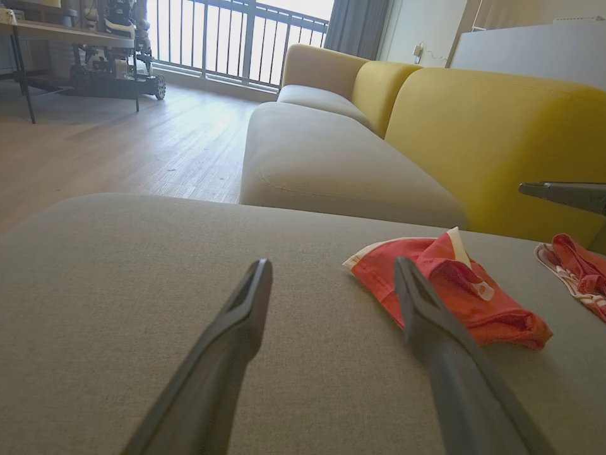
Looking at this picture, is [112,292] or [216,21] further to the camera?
[216,21]

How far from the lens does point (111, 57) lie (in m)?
2.468

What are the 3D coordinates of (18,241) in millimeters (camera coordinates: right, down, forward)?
(-306, 15, 347)

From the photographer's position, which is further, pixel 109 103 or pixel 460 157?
pixel 109 103

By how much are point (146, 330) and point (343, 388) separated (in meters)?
0.160

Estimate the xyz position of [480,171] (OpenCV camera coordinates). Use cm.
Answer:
(47.9, -15.2, 79.7)

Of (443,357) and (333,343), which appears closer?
(443,357)

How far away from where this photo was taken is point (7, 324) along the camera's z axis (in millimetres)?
246

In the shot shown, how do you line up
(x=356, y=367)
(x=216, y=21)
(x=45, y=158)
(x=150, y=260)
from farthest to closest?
(x=216, y=21), (x=45, y=158), (x=150, y=260), (x=356, y=367)

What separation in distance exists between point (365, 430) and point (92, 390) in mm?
183

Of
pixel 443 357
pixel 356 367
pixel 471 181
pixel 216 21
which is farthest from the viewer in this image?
pixel 216 21

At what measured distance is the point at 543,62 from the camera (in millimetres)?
1023

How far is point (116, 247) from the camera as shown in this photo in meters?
0.345

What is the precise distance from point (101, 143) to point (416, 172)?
1575 mm

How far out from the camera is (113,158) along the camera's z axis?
1506mm

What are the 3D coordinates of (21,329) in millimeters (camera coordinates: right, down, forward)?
(-213, 77, 244)

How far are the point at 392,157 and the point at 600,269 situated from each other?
0.657 meters

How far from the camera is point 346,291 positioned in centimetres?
32.4

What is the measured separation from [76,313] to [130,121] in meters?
2.143

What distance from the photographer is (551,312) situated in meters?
0.345

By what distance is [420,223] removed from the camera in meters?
0.772

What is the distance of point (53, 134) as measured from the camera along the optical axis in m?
1.629

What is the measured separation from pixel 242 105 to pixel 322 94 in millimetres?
1308
